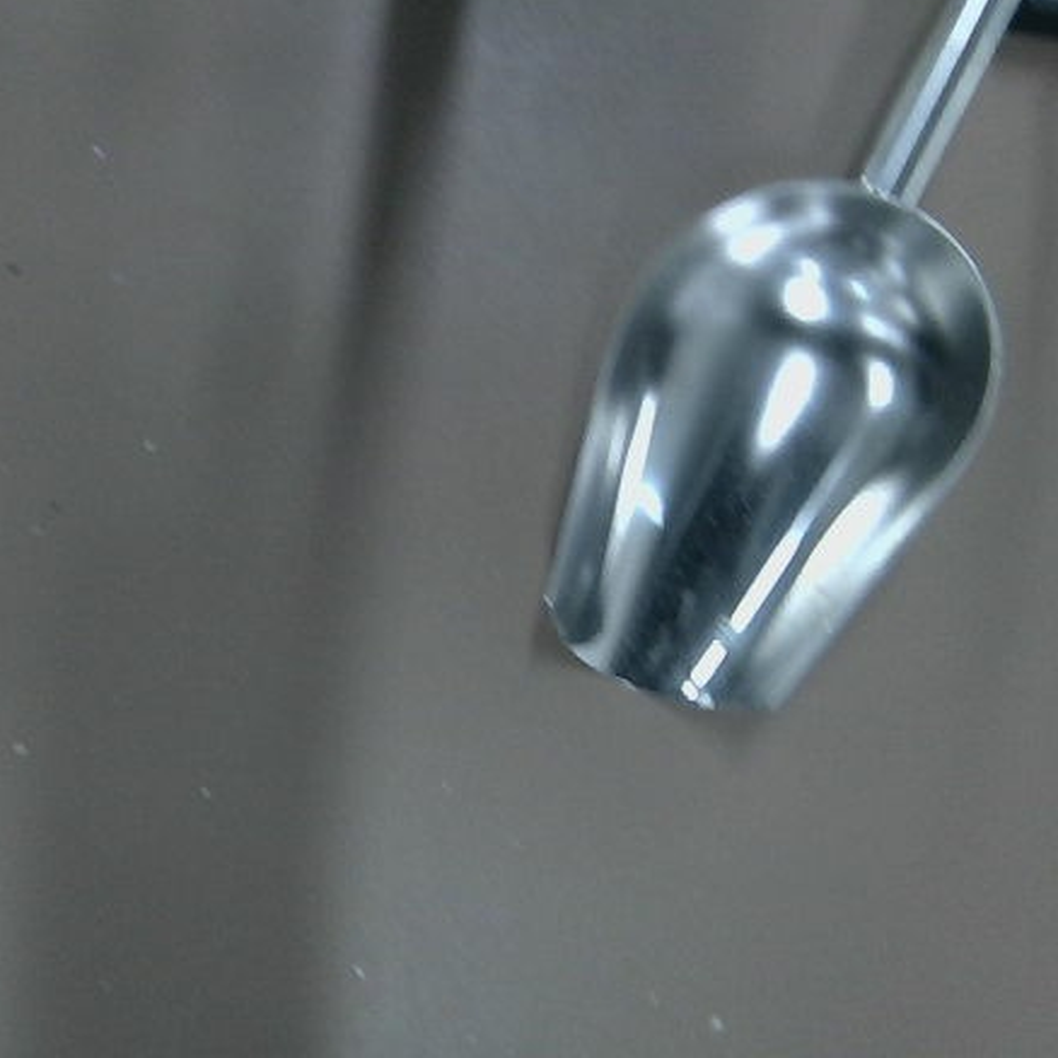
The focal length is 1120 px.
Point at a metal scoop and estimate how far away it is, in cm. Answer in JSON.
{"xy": [793, 404], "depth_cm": 30.1}
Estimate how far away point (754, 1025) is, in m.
0.32
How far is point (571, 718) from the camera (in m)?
0.33
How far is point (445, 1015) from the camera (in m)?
0.32
